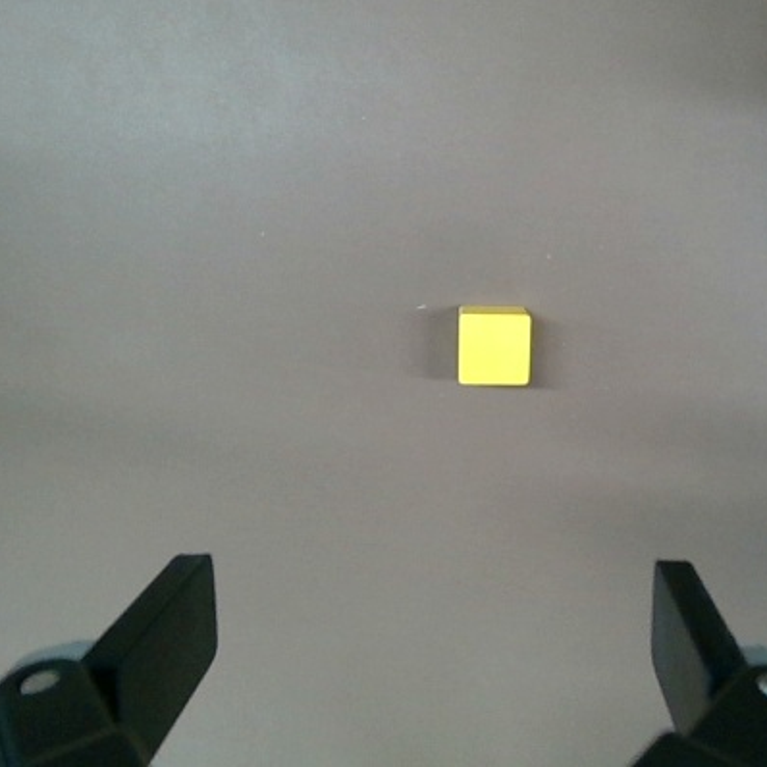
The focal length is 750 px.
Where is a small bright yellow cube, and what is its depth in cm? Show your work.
Position in the image: (496, 334)
Edge pixels: (495, 307), (495, 384)
Span in pixels = 384 - 307 = 77 px
Physical span ~ 5.4 cm
Depth = focal length * physical span / span in pixels = 750 * 5.4 / 77 = 52.6 cm
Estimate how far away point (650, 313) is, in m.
0.56
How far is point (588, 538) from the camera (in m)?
0.58
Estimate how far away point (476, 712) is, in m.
0.60
